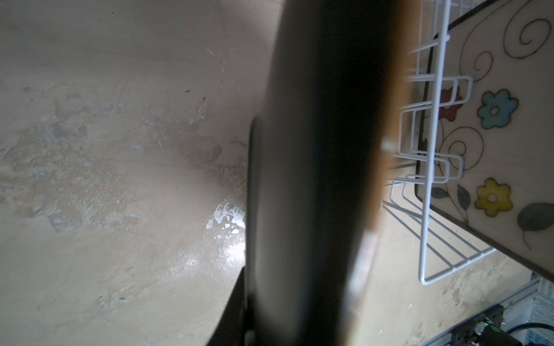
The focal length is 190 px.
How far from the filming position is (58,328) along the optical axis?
19.5cm

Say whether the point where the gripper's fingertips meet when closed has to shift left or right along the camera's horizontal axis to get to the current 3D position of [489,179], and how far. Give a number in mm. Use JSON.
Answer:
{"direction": "right", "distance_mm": 227}

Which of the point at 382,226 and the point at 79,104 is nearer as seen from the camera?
the point at 79,104

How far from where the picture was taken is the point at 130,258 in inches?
8.09

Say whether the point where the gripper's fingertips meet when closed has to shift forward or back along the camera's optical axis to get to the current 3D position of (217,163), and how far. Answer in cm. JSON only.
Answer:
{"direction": "forward", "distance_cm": 12.4}

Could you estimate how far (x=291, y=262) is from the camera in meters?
0.156

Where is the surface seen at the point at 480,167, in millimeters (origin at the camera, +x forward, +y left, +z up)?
(204, -226, 0)

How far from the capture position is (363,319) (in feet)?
1.132

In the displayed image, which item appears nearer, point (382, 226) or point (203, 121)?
point (203, 121)

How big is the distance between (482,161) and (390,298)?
0.927 feet

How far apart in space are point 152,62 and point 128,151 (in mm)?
84

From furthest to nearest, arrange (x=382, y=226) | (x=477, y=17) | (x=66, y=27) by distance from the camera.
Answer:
(x=382, y=226) > (x=477, y=17) > (x=66, y=27)

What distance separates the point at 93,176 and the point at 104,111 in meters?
0.058

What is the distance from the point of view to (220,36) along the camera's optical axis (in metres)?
0.199

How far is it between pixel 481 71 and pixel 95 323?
18.71 inches

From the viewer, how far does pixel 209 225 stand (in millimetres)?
227

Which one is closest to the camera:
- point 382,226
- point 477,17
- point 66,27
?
point 66,27

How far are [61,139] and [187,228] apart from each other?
0.137m

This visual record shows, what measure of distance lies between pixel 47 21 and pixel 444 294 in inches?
28.60

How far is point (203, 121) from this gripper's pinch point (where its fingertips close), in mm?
162

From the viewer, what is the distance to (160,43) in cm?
18.4

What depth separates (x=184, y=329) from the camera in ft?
0.780

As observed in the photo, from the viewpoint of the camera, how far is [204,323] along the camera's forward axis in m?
0.245

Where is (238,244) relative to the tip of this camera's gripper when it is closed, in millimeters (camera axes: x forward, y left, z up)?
(148, 34, -39)

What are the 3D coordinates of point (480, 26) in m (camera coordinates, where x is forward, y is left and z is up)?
(0.200, -0.223, 0.135)

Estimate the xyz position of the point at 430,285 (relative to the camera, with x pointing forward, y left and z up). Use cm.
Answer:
(39.6, -33.8, -22.6)

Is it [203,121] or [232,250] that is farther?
[232,250]
